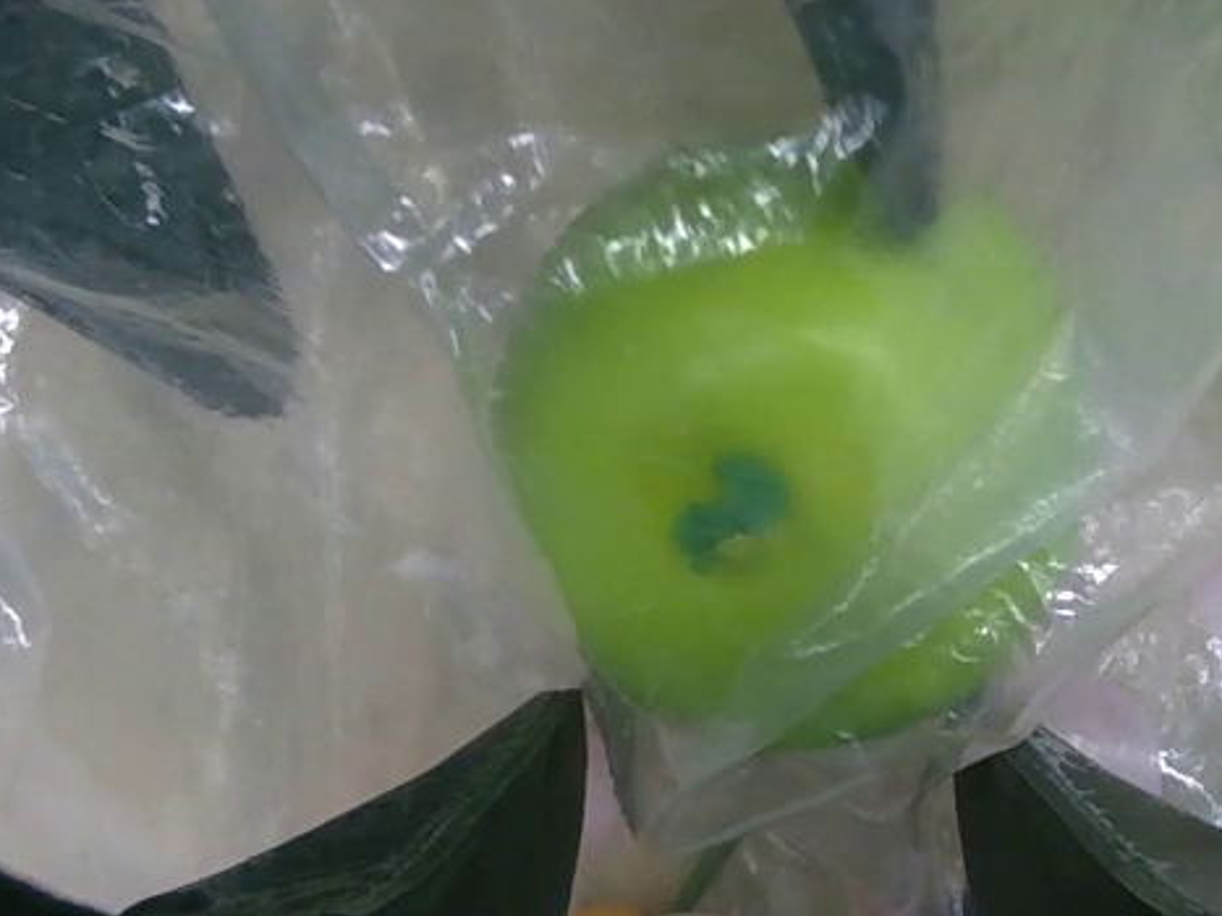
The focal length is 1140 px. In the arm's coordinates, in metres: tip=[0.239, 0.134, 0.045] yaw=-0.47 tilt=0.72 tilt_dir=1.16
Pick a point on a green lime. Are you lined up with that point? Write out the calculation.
Green lime: at (781, 467)
Spot straight below the gripper: (766, 708)
Gap right in the image ~ 0.002 m
Gap up in the image ~ 0.033 m
Image right, in the arm's axes = (cos(yaw), sin(yaw)) = (cos(-0.47), sin(-0.47)) = (0.892, -0.453)
Image up, in the arm's axes = (-sin(yaw), cos(yaw)) = (0.453, 0.892)
Move = gap right * image right + gap up * image up = 0.002 * (0.892, -0.453) + 0.033 * (0.453, 0.892) = (0.017, 0.029) m
Target = tip + move = (0.239, 0.134) + (0.017, 0.029) = (0.256, 0.163) m
Distance to move = sqrt(0.017**2 + 0.029**2) = 0.034 m
Lined up (within 0.02 m)? 0.034 >= 0.02, so no
